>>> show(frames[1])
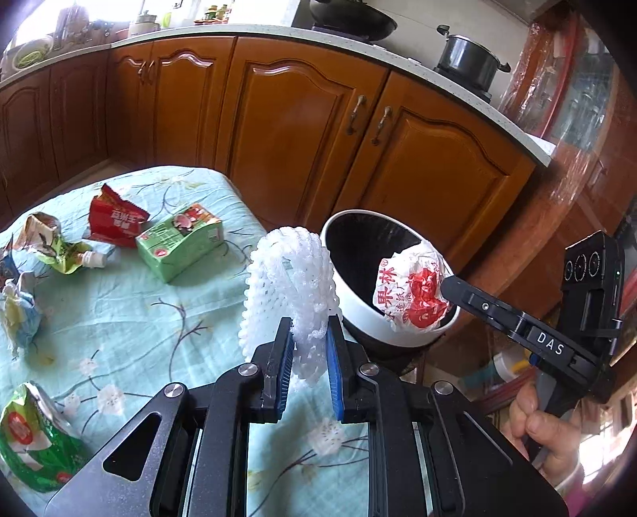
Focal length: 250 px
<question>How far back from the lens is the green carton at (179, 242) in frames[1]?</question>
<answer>20.0 cm</answer>
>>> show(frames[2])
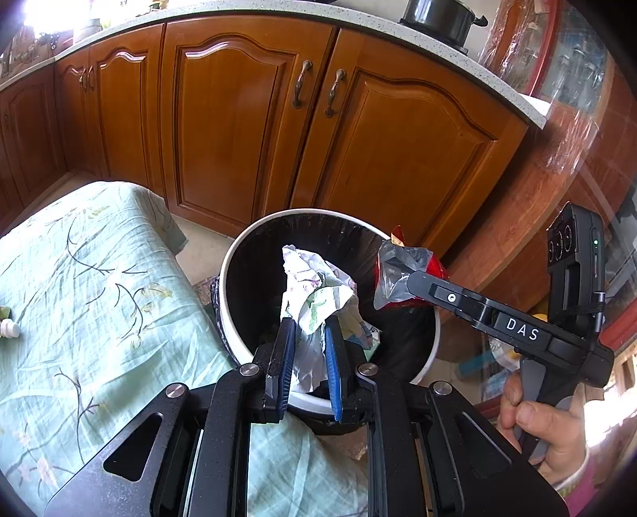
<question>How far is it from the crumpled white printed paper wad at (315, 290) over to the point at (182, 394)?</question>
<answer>7.8 cm</answer>
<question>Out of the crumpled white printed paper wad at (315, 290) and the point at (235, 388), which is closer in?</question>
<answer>The point at (235, 388)</answer>
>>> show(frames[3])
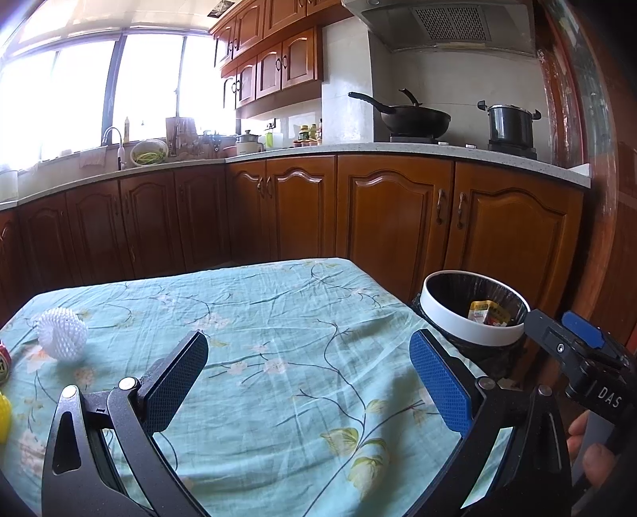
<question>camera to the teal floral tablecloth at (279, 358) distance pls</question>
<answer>25.6 cm</answer>
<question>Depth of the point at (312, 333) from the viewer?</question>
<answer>29.8 cm</answer>
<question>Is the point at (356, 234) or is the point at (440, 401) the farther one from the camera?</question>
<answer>The point at (356, 234)</answer>
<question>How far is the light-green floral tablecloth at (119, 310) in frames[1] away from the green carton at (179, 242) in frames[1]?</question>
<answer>8.5 cm</answer>
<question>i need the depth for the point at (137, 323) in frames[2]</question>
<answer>15.4 cm</answer>
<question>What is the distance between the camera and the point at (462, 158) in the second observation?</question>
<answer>41.3 cm</answer>
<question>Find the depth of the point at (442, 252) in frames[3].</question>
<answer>69.1 cm</answer>
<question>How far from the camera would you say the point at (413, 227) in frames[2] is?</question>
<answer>57.5 cm</answer>
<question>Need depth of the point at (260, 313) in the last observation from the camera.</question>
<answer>34.3 cm</answer>
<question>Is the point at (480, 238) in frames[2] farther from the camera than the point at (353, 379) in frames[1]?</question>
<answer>Yes</answer>
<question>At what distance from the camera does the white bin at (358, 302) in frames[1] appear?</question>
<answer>21.0 cm</answer>
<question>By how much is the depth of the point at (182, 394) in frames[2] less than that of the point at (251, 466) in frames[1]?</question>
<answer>4.8 cm</answer>
